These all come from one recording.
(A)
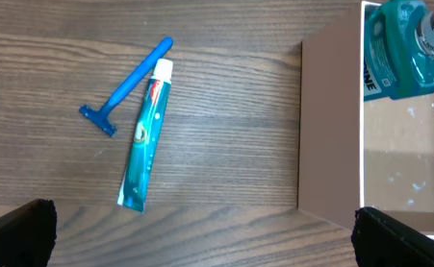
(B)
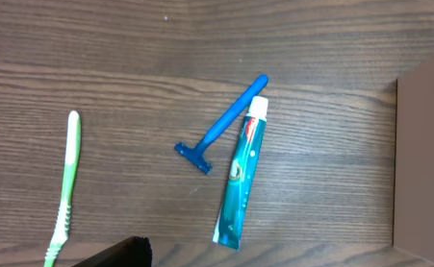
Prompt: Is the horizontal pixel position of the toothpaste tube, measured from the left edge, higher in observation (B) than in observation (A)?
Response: yes

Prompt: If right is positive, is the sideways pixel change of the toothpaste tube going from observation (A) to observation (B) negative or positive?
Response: positive

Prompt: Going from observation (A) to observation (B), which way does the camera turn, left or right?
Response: left

